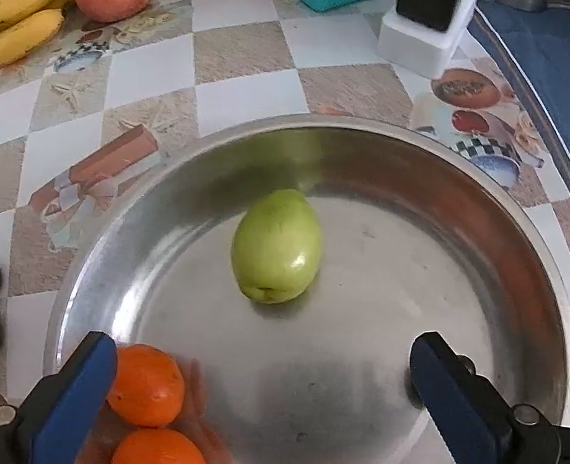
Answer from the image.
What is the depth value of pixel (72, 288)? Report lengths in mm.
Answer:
Seen from the camera, pixel (72, 288) lies at a depth of 149mm.
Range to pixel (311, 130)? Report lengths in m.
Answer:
Seen from the camera, pixel (311, 130) lies at a depth of 0.175m.
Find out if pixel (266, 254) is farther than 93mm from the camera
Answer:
Yes
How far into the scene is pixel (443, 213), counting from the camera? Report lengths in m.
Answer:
In camera coordinates, pixel (443, 213) has a depth of 0.175m.
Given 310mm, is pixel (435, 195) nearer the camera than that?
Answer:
Yes
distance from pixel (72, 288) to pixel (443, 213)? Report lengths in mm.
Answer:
The distance of pixel (72, 288) from pixel (443, 213) is about 177mm.
